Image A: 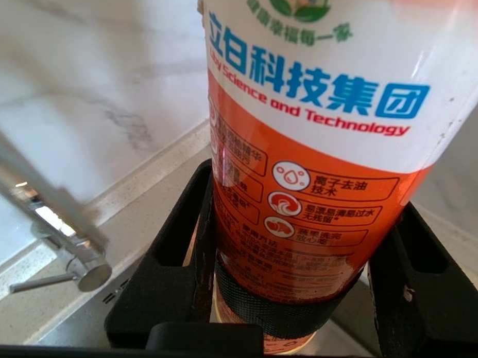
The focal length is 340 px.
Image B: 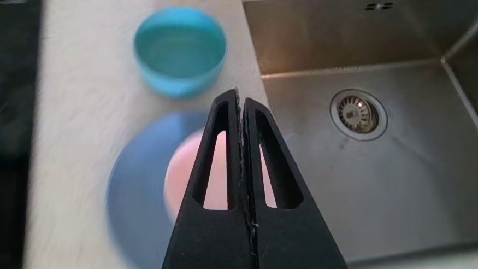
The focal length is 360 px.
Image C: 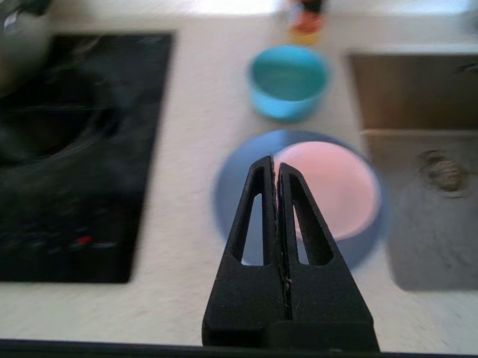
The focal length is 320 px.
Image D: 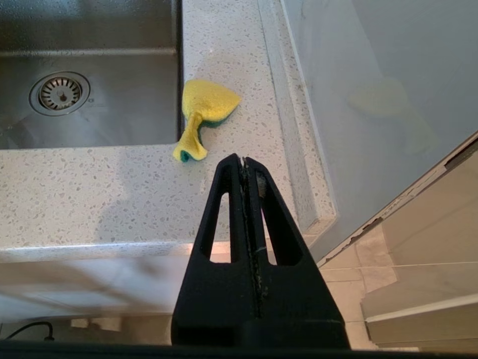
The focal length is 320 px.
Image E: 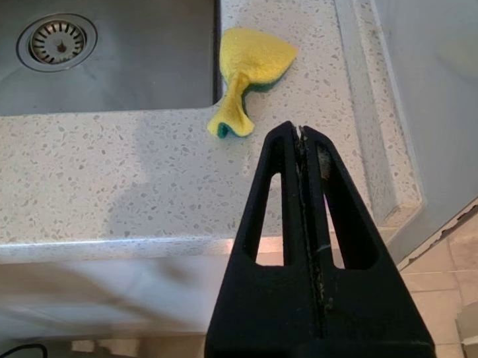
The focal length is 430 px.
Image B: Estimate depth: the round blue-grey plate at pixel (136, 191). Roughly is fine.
37 cm

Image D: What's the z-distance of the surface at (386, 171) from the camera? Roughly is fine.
18 cm

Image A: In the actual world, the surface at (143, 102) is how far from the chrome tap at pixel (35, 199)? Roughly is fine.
20 cm

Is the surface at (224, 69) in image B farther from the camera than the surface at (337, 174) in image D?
Yes

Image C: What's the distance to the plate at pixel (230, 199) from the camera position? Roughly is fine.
39 cm

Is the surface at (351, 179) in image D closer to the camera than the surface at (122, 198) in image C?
Yes

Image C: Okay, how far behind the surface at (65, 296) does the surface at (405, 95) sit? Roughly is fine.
30 cm

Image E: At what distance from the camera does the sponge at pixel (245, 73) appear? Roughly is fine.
28 cm

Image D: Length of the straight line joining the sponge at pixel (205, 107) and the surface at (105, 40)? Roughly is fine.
46 cm

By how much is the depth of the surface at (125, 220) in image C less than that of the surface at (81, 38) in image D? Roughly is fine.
22 cm

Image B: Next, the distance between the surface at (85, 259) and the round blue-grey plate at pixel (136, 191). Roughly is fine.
8 cm

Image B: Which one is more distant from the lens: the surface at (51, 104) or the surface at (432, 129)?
The surface at (432, 129)

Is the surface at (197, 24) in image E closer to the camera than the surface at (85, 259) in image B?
No

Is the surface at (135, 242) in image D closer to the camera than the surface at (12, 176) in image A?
Yes

